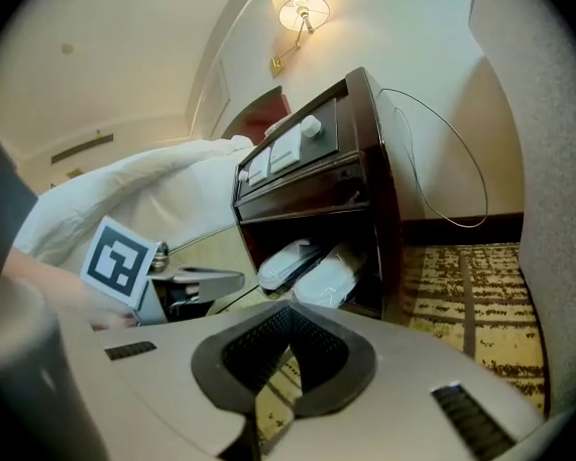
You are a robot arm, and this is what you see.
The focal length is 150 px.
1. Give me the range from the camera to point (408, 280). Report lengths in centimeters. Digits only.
39.6
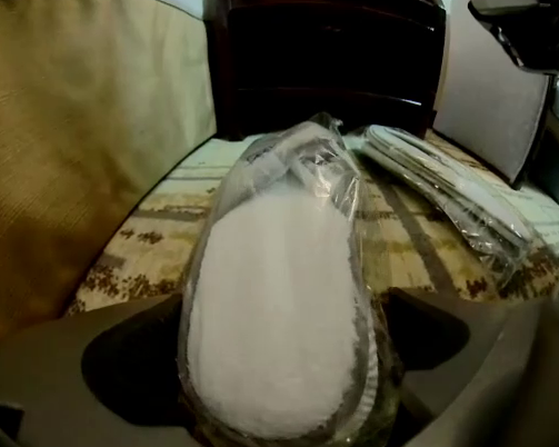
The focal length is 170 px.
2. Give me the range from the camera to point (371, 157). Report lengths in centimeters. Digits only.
22.9
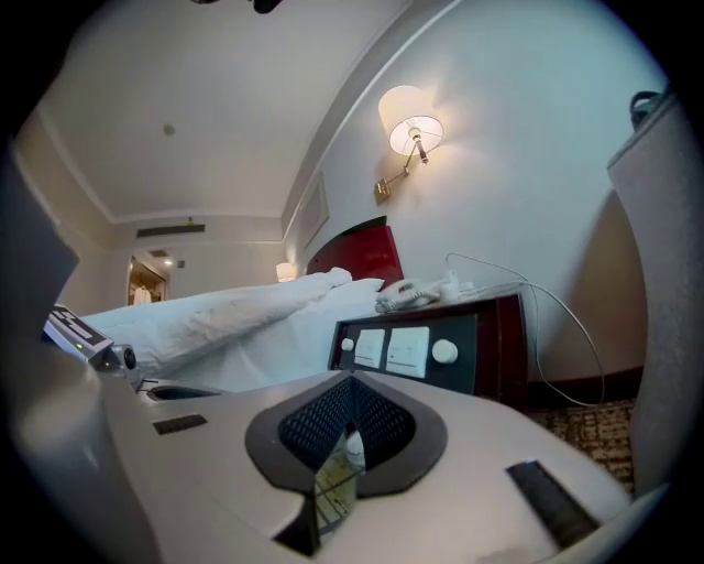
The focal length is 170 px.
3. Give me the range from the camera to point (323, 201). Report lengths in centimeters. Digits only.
157.3
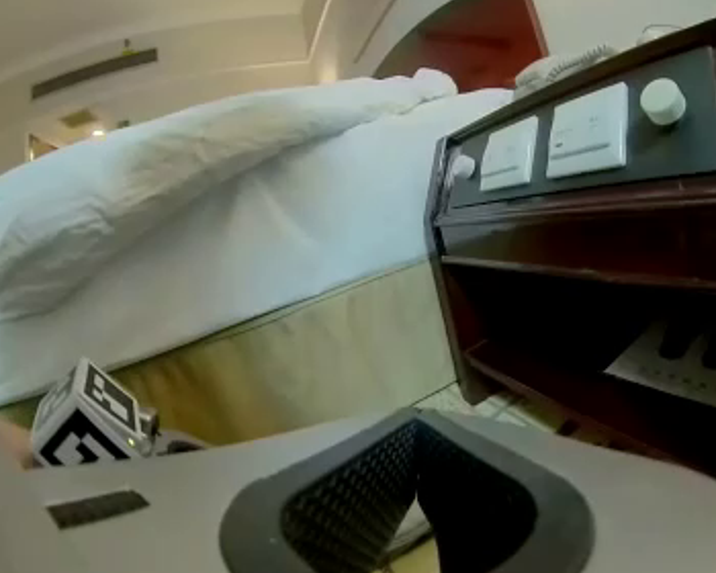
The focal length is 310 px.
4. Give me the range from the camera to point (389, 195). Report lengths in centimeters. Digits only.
53.2
